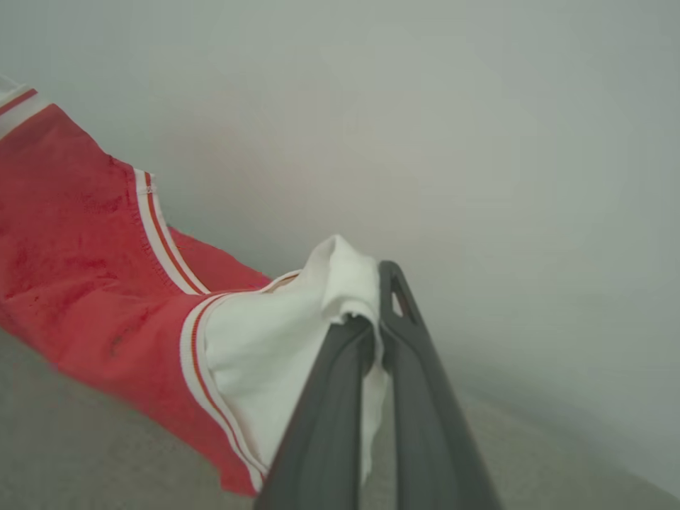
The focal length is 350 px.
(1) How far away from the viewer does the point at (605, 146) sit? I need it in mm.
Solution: 261 mm
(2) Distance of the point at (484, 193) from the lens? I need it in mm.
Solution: 322 mm
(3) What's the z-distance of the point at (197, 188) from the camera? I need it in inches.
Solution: 18.7 in
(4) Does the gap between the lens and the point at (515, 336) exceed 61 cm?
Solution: no
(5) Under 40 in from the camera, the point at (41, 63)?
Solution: yes
